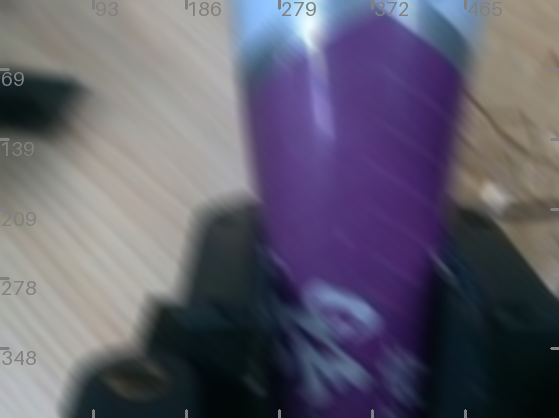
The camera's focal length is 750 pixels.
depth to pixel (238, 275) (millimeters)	82
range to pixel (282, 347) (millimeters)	88
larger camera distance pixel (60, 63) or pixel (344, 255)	pixel (60, 63)
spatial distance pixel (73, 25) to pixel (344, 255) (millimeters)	260
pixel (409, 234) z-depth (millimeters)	85
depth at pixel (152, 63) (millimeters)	302
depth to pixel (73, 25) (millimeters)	312
